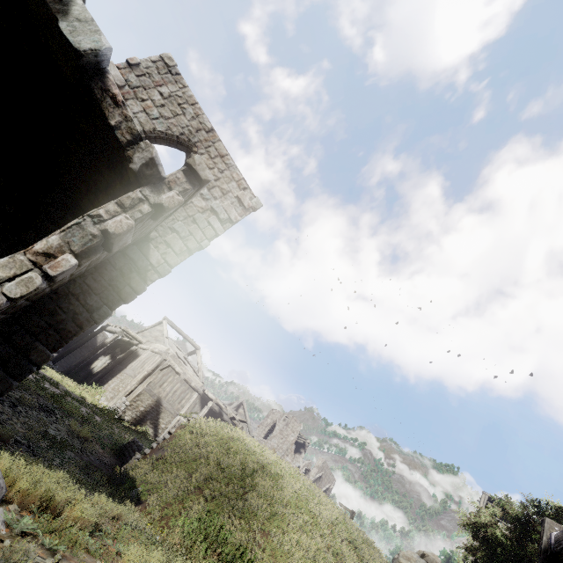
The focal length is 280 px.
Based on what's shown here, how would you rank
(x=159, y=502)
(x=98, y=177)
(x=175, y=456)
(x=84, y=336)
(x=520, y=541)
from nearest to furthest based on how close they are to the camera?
(x=98, y=177) < (x=159, y=502) < (x=175, y=456) < (x=520, y=541) < (x=84, y=336)

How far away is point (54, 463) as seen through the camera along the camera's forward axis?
7.18 metres

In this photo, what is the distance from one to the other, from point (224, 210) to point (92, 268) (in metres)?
4.73

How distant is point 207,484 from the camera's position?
7.55 metres

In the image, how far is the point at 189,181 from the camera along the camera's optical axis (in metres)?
4.82

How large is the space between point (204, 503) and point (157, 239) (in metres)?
7.38

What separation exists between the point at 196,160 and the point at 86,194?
3.54 metres

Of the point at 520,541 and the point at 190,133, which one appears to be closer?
the point at 190,133

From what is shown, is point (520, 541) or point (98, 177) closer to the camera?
point (98, 177)

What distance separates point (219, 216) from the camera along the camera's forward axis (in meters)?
10.4

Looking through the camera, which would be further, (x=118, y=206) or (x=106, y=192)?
(x=106, y=192)

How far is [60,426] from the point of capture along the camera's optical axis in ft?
34.3

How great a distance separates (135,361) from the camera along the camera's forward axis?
23.4m

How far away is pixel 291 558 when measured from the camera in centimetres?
557

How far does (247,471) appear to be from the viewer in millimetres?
7977

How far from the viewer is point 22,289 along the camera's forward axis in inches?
135

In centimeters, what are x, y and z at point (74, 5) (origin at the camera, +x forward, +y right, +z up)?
(335, -246, 328)

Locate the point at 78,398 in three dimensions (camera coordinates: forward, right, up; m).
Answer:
(15.70, -11.31, -6.55)

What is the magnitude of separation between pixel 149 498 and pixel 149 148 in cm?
830

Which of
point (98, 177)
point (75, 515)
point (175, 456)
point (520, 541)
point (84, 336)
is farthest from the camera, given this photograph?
point (84, 336)

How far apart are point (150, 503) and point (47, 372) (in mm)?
12773

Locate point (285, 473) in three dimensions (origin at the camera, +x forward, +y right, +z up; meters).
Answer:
(8.88, 0.12, -6.07)

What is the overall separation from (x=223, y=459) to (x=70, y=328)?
5.69 meters
